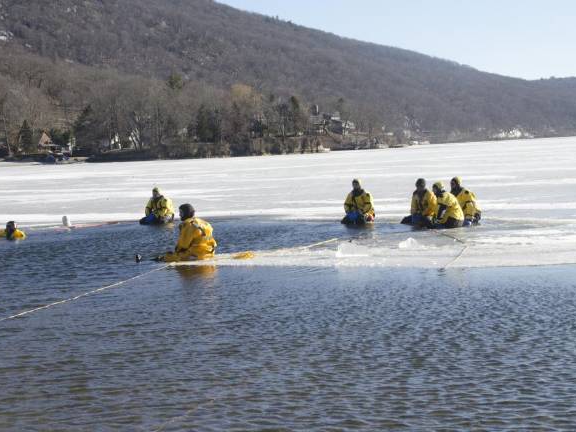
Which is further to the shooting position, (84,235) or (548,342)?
(84,235)

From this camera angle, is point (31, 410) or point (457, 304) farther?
point (457, 304)

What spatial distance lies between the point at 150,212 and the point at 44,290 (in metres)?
10.6

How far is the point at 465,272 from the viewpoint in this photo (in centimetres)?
1428

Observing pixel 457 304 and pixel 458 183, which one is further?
pixel 458 183

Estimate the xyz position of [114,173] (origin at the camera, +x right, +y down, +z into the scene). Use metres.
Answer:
(-12.87, -3.15, 61.26)

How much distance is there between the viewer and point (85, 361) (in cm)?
954

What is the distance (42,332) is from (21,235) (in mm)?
11596

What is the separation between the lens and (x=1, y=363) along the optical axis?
9.57 meters

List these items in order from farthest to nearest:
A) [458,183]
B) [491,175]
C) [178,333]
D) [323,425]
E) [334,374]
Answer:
[491,175]
[458,183]
[178,333]
[334,374]
[323,425]

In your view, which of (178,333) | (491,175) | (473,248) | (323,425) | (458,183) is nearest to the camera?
(323,425)

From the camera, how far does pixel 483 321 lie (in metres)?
10.7

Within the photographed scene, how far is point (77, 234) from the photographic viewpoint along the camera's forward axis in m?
22.7

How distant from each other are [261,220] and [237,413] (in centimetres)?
1693

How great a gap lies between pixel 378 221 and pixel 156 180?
2784cm

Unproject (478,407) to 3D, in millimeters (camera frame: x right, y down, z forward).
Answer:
(1731, 1740, 7456)

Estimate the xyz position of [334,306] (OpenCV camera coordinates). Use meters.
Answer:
(0.68, 1.32, 12.00)

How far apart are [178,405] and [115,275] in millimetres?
8191

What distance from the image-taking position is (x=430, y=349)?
941 centimetres

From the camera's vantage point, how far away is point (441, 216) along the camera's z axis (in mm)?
20384

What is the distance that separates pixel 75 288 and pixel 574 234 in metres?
10.4

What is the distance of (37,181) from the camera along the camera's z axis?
51546mm

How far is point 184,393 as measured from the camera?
8211 millimetres
